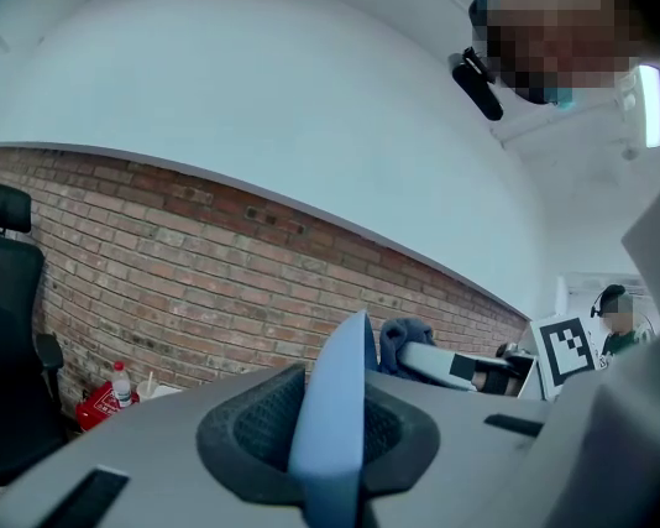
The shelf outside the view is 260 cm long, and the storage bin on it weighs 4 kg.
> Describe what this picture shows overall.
The view is a wide, tilted look across a grey surface, with a dark gripper and something light blue at the front. Behind it is a brick wall with a plain white wall above, and another gripper-like device with a black-and-white marker is on the right. Part of a person is at the top right, and someone else is farther back on the right.
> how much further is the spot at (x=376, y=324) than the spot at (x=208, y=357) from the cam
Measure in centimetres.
Around 27.6 centimetres.
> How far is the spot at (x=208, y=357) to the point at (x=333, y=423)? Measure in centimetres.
Around 78.2 centimetres.
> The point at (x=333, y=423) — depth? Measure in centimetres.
Around 6.5 centimetres.
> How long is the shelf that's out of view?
The shelf is 260 cm long.
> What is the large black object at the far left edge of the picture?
It is an office chair with an armrest.
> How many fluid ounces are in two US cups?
Two US cups hold 16 US fluid ounces.
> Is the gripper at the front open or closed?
Closed around something
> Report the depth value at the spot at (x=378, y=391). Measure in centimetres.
Around 7.1 centimetres.
